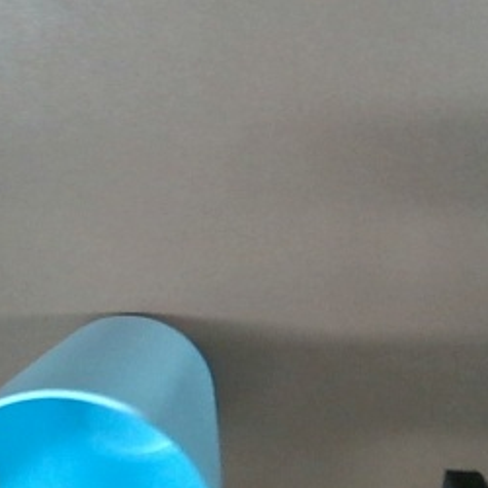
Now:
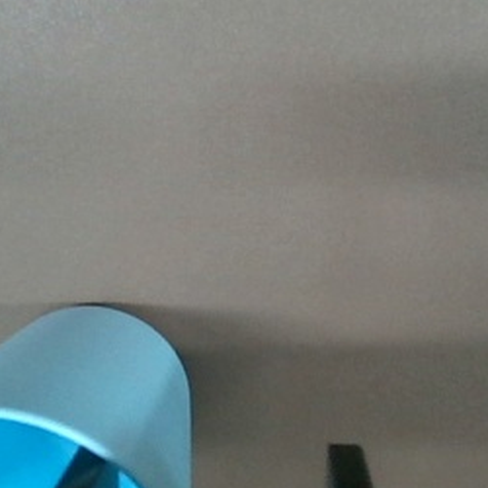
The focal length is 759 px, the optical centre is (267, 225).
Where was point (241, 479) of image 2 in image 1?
[256, 467]
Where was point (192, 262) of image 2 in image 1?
[217, 276]
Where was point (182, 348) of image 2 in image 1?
[209, 353]
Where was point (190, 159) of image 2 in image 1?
[217, 188]
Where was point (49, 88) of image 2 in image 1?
[98, 127]
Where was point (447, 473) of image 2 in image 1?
[437, 463]
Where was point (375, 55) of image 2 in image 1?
[377, 102]
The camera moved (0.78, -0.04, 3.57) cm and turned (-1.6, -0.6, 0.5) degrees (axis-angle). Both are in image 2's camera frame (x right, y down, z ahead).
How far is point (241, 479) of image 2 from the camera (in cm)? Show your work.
Same point in image 1: (256, 467)
Lens distortion: small
With the camera's turn undone = (256, 467) rotated by (1.6, 0.6, -0.5) degrees = (266, 444)
Disparity in y = 444 - 479 = -35 px
Pixels from centre = 444 - 225 = 219 px
Depth = (focal length · move down - pixels from centre · move ahead) / disparity = (759 · (-0.04) - 219 · 3.57) / (-35) = (-30.36 - 781.83) / (-35) = -812.19 / (-35) = 23.2 cm
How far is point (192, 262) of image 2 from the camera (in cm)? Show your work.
Same point in image 1: (217, 276)
Lens distortion: small
With the camera's turn undone = (217, 276) rotated by (1.6, 0.6, -0.5) degrees = (225, 255)
Disparity in x = 225 - 192 = 33 px
Pixels from centre = 225 - 267 = -42 px
Depth = (focal length · move right - pixels from centre · move ahead) / disparity = (759 · 0.78 - (-42) · 3.57) / 33 = (592.02 - (-149.94)) / 33 = 741.96 / 33 = 22.5 cm
